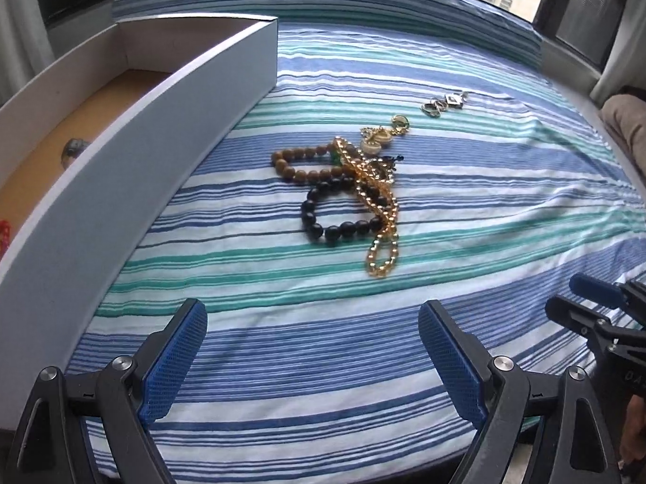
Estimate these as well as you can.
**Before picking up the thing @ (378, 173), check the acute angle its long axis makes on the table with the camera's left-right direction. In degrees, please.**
77

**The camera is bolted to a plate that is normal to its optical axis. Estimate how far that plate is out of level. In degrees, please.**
30

